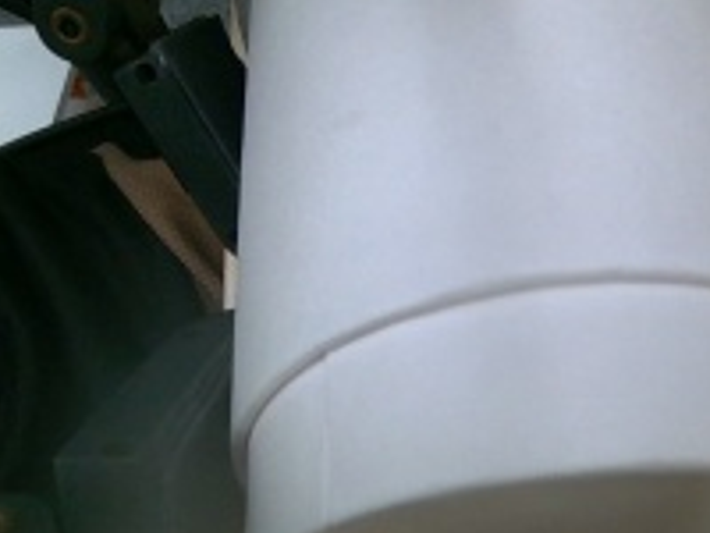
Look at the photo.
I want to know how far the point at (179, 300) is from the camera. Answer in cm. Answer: 32.3 cm, roughly.
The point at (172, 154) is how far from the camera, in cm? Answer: About 11.5 cm.
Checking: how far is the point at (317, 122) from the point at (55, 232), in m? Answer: My estimate is 0.281 m.
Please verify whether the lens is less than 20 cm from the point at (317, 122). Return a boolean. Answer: True
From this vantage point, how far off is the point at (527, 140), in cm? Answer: I'd estimate 6.1 cm.
